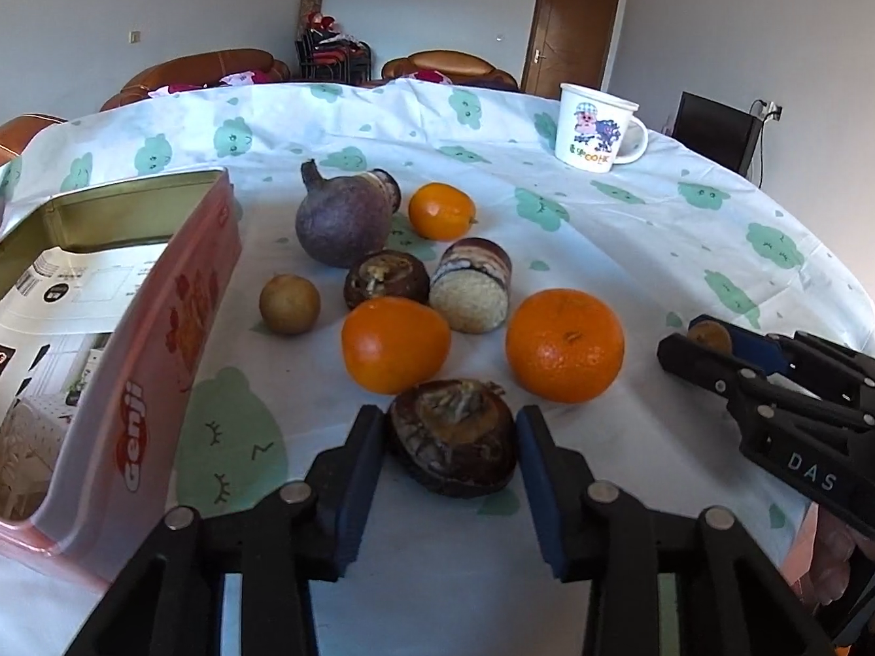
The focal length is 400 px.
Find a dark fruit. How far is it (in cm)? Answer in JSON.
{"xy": [452, 435], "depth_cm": 10.6}
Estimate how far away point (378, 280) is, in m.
0.162
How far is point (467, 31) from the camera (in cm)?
346.8
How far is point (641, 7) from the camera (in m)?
2.669
